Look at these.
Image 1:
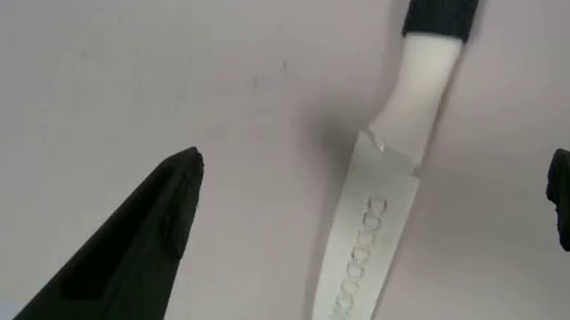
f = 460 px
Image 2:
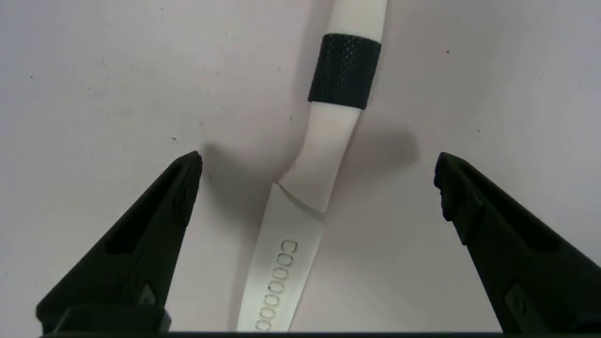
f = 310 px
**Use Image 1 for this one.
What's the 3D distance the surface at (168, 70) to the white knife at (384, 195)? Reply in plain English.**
That's roughly 10.1 cm.

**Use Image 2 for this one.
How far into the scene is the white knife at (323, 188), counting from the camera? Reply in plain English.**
The depth is 13.7 cm.

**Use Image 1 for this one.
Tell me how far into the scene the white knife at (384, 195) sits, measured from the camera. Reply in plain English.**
Approximately 17.3 cm.

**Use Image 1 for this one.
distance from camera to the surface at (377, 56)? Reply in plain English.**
17.1 cm from the camera.

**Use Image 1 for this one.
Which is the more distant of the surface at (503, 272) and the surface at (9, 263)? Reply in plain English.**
The surface at (9, 263) is the farther one.

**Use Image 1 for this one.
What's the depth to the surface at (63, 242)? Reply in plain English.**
That's 22.2 cm.

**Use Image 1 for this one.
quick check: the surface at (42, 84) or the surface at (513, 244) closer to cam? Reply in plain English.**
Looks like the surface at (513, 244).

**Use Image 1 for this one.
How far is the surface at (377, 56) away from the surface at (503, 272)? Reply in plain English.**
approx 10.0 cm

